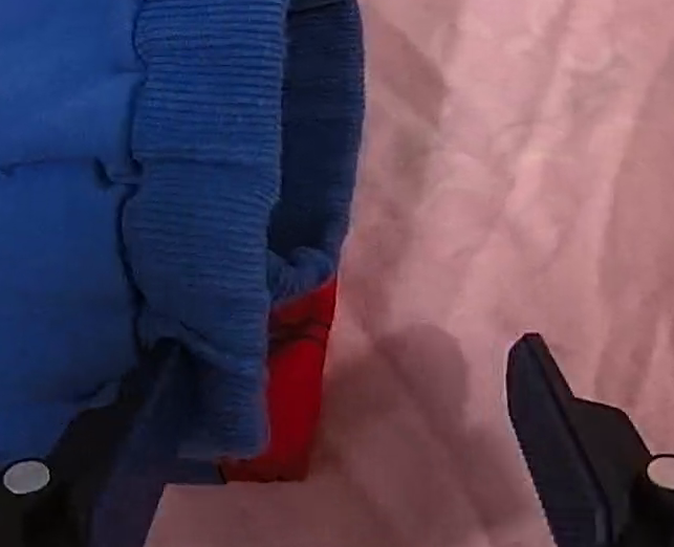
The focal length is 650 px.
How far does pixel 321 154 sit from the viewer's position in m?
0.14

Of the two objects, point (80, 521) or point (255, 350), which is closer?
point (80, 521)

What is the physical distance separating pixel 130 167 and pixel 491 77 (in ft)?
0.32

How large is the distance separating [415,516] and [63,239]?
0.09 m

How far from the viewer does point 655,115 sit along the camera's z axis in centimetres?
13.8

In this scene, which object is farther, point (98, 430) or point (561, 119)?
point (561, 119)

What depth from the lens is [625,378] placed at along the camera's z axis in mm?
128

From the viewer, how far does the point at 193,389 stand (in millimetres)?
113

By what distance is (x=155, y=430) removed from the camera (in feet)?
0.31

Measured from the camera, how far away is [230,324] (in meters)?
0.11

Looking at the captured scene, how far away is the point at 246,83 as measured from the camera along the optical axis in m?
0.10

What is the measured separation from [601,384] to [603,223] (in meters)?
0.04

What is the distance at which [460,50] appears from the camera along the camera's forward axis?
16.2cm

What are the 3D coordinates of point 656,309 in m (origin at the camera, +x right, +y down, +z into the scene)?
(0.069, 0.010, 0.129)

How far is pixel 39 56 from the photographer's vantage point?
11.6 cm

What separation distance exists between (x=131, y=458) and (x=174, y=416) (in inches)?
0.72

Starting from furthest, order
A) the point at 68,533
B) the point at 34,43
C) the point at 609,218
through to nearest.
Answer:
the point at 609,218
the point at 34,43
the point at 68,533

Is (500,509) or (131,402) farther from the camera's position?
(500,509)

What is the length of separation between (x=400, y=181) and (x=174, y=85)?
7.0cm

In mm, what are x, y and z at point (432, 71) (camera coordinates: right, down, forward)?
(25, -53, 164)

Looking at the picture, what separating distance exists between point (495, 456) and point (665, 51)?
0.352ft

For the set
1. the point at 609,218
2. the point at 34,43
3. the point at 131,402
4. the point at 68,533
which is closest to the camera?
the point at 68,533

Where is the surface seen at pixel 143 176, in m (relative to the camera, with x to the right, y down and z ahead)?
(-0.034, -0.016, 0.109)
